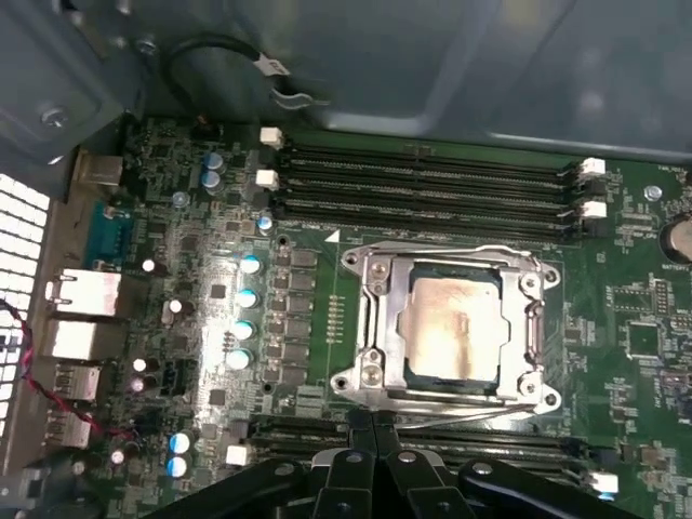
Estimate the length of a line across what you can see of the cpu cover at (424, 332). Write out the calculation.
Physical span ≈ 8.2 cm
Edge pixels: (357, 331), (541, 336)
Span in the image = √((541 - 357)² + (336 - 331)²) = 184 px
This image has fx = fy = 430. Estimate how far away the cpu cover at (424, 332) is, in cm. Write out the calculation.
Depth = focal length × physical span / span in the image = 430 × 8.2 / 184 = 19.2 cm
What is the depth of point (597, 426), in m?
0.190
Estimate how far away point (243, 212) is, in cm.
20.0
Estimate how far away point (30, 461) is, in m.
0.158
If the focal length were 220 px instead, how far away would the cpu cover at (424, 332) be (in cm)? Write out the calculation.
Depth = focal length × physical span / span in the image = 220 × 8.2 / 184 = 9.8 cm
